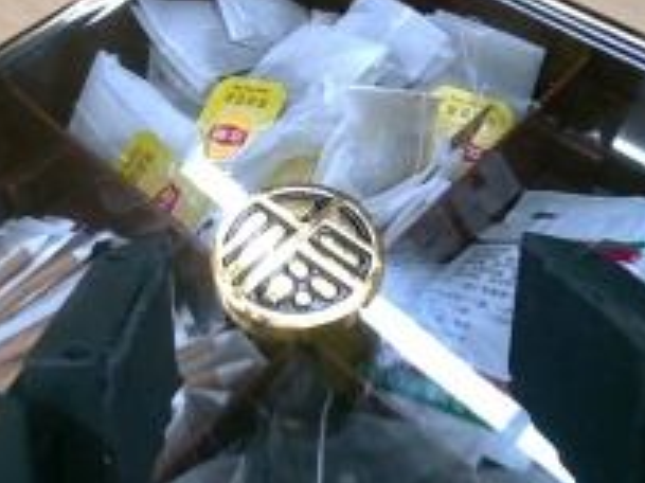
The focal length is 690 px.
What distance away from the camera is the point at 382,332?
0.541ft

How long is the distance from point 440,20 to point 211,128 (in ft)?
0.272

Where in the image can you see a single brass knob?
[297,255]

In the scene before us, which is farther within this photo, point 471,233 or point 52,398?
point 471,233

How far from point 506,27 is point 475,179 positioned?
60 mm

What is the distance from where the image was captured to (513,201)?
0.749 ft

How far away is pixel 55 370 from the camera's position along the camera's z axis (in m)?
0.067

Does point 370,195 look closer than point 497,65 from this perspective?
Yes

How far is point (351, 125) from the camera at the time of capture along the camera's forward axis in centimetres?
19.2

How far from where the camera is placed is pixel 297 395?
5.87 inches

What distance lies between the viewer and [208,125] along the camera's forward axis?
0.673 ft

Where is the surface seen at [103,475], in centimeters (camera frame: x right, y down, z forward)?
(-2.2, 2.3, 6.8)

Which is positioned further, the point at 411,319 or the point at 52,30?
the point at 52,30

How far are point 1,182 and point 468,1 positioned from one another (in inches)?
6.23

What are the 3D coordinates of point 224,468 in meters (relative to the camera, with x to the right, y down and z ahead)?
(-0.020, 0.045, 0.137)

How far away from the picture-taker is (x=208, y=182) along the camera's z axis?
192 mm

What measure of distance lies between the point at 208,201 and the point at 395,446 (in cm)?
8.5

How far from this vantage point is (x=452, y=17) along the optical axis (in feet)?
0.743
